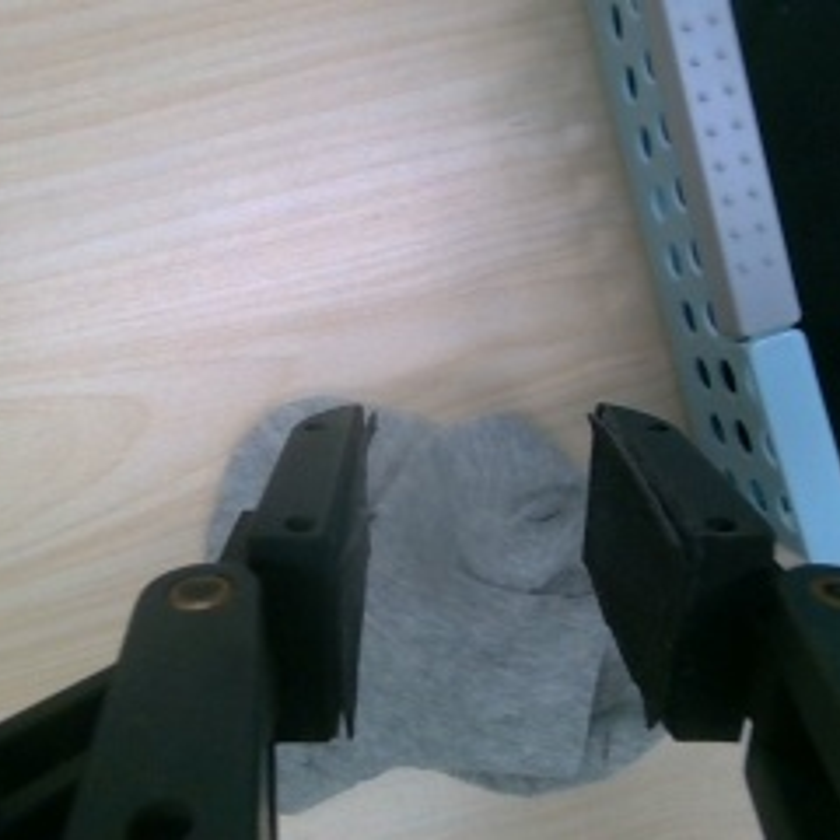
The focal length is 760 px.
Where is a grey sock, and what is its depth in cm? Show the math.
Location: (488, 593)
Opposite edges: (440, 426), (470, 782)
Size in the image = sqrt((470 - 440)^2 + (782 - 426)^2) = 357 px
True size ≈ 10.5 cm
Distance from the camera = focal length * true size / size in the image = 760 * 10.5 / 357 = 22.4 cm
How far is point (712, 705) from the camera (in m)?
0.08
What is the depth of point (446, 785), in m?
0.23
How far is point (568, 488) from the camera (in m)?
0.22
